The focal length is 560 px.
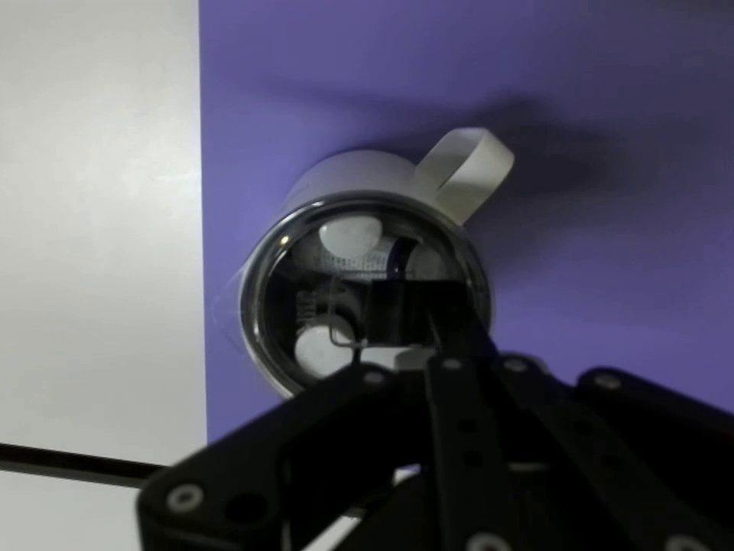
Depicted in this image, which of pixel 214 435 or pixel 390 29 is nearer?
pixel 390 29

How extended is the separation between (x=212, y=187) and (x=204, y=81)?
49 millimetres

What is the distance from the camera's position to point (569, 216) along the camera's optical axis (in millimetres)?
276

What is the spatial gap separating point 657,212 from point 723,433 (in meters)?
0.20

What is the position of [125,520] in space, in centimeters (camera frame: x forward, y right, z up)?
(7.8, -3.4, -3.4)

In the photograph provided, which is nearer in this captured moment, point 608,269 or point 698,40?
point 698,40

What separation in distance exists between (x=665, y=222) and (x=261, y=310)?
205 mm

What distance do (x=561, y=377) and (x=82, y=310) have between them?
26.1cm

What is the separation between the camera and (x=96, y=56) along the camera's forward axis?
251 millimetres

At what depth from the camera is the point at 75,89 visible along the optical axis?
256 mm

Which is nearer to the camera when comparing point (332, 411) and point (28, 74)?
point (332, 411)

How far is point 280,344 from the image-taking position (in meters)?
0.20

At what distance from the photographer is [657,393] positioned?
0.388ft

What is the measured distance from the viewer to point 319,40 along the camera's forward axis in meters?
0.25

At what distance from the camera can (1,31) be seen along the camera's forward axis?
24.7cm

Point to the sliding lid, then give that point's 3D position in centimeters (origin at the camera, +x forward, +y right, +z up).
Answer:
(332, 291), at (19.6, -1.2, -0.6)

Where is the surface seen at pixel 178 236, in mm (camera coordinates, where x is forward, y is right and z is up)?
(282, -96, 20)

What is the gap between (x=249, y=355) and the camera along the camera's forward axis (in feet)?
0.63
